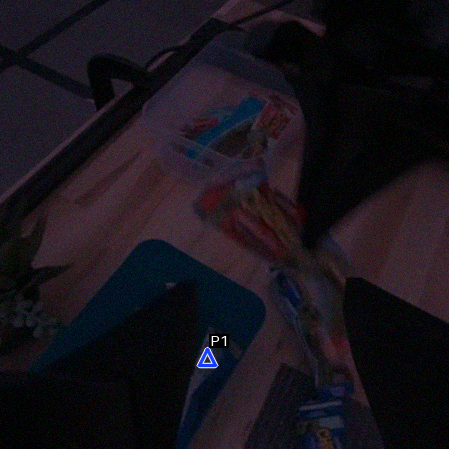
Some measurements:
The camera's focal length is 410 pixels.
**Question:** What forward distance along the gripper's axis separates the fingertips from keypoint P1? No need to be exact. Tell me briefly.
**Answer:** Still 18 centimetres.

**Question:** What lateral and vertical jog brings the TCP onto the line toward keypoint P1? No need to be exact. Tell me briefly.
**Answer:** Correction is 4 centimetres left and 16 centimetres down.

